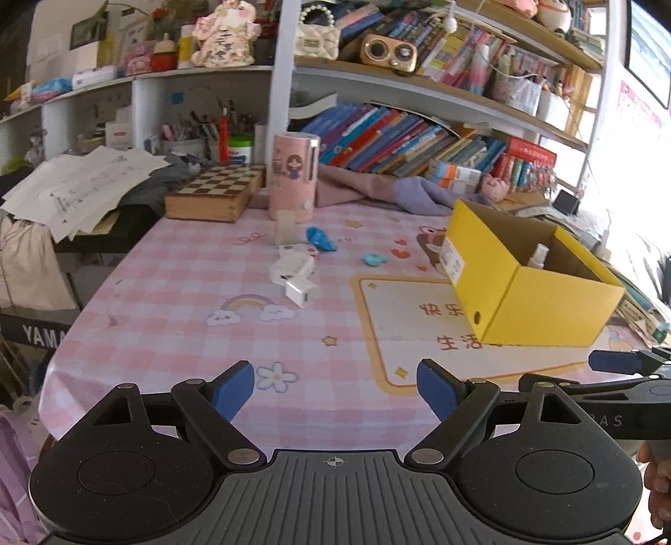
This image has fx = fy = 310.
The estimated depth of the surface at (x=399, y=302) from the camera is 0.419 m.
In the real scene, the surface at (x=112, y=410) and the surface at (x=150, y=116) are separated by 0.968 m, point to point.
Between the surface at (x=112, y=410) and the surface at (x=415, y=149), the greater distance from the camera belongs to the surface at (x=415, y=149).
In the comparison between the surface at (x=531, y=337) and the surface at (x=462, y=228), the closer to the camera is the surface at (x=531, y=337).
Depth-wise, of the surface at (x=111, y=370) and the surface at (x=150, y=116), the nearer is the surface at (x=111, y=370).
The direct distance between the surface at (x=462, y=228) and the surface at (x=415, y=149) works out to 0.443 m.
